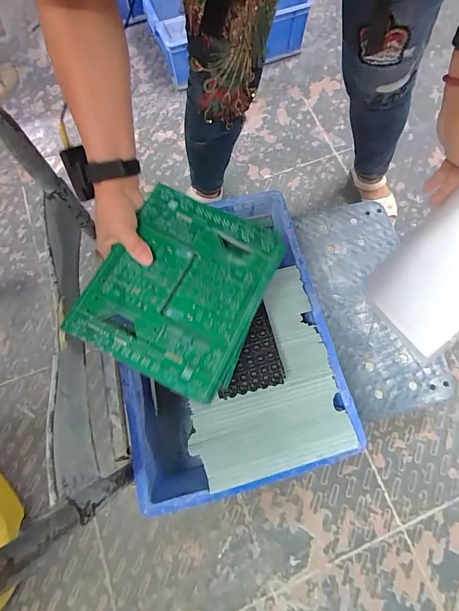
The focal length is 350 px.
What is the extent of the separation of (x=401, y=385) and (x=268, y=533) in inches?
17.25

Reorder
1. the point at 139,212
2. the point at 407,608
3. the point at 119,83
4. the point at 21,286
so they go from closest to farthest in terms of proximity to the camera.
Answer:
the point at 119,83 < the point at 139,212 < the point at 407,608 < the point at 21,286

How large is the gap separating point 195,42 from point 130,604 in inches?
42.68

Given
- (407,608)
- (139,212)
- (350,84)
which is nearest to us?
(139,212)

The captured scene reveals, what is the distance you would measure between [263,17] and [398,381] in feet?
2.35

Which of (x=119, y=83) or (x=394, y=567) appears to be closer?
(x=119, y=83)

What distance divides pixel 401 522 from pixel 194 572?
463 millimetres

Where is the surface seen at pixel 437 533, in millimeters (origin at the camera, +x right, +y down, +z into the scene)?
(462, 491, 836)

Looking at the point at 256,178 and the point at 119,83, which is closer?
the point at 119,83

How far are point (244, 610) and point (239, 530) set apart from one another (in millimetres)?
138

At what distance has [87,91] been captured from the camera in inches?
14.80

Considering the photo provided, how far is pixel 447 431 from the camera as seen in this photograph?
87.5 centimetres

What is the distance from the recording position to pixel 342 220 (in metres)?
0.82

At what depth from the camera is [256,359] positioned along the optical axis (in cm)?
54.3

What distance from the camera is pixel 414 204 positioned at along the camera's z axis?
99.8 centimetres

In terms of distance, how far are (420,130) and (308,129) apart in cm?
36.9

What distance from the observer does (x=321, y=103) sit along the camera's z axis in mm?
1104

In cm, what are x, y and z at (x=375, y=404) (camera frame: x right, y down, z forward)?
(30.4, 19.6, 75.6)

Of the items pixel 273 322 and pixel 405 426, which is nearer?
pixel 273 322

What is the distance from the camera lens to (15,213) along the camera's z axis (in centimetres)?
101.3

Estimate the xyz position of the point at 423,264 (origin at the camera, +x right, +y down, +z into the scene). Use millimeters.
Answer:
(266, -61, 470)

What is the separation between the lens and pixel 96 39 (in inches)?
13.80

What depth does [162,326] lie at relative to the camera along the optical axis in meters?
0.43
